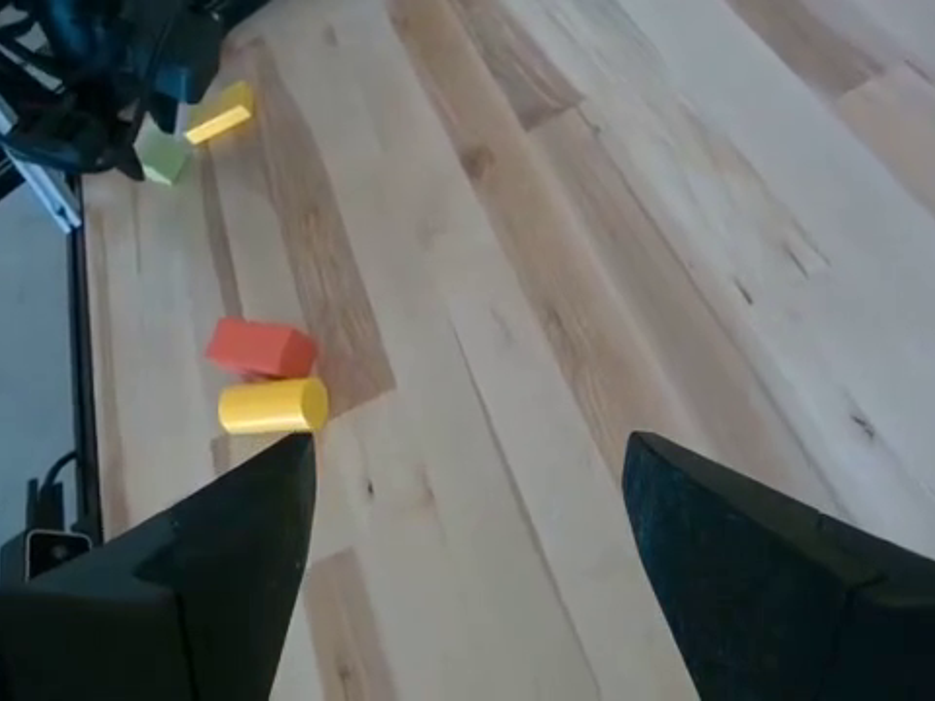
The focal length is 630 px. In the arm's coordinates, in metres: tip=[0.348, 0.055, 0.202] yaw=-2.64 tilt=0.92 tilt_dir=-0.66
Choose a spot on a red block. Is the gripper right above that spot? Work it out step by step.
Red block: pixel (256, 349)
Spot straight below the gripper: (658, 585)
Offset right in the picture ≈ -0.204 m
Offset up in the picture ≈ 0.140 m
Picture right, in the arm's axes = (cos(yaw), sin(yaw)) = (cos(-2.64), sin(-2.64)) = (-0.877, -0.481)
Picture up, in the arm's axes = (-sin(yaw), cos(yaw)) = (0.481, -0.877)
Move = offset right × picture right + offset up × picture up = -0.204 × (-0.877, -0.481) + 0.140 × (0.481, -0.877) = (0.246, -0.025) m
New position = tip + move = (0.348, 0.055) + (0.246, -0.025) = (0.594, 0.030) m
Distance to move = √(0.246² + (-0.025)²) = 0.247 m
Lined up (within 0.02 m)? 0.247 ≥ 0.02, so no
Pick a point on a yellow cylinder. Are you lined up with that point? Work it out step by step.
Yellow cylinder: pixel (263, 407)
Spot straight below the gripper: (658, 585)
Offset right in the picture ≈ -0.198 m
Offset up in the picture ≈ 0.104 m
Picture right, in the arm's axes = (cos(yaw), sin(yaw)) = (cos(-2.64), sin(-2.64)) = (-0.877, -0.481)
Picture up, in the arm's axes = (-sin(yaw), cos(yaw)) = (0.481, -0.877)
Move = offset right × picture right + offset up × picture up = -0.198 × (-0.877, -0.481) + 0.104 × (0.481, -0.877) = (0.224, 0.004) m
New position = tip + move = (0.348, 0.055) + (0.224, 0.004) = (0.572, 0.059) m
Distance to move = √(0.224² + 0.004²) = 0.224 m
Lined up (within 0.02 m)? 0.224 ≥ 0.02, so no
